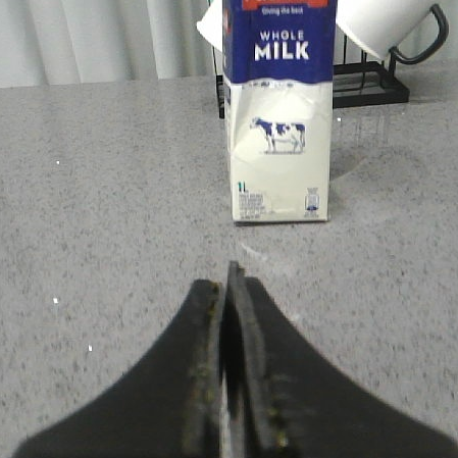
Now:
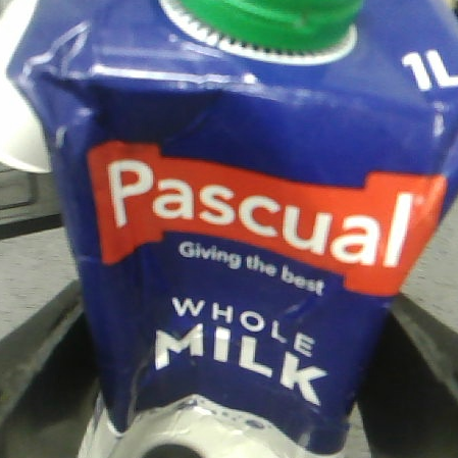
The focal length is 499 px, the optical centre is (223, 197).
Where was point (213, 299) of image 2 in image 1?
moved
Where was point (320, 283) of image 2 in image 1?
moved
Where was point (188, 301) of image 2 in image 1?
moved
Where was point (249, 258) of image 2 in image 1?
moved
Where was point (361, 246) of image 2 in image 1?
moved
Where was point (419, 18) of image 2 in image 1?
out of view
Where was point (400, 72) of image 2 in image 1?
out of view
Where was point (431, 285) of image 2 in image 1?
out of view
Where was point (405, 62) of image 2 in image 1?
out of view
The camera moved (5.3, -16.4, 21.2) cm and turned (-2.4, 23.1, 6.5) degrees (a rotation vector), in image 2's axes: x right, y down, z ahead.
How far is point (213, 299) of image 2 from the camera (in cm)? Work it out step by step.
Match in image 1: it moved, so can't triangulate
Depth by eye ≈ 8.1 cm
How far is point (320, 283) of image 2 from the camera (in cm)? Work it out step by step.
Match in image 1: it moved, so can't triangulate
Depth by eye ≈ 7.4 cm
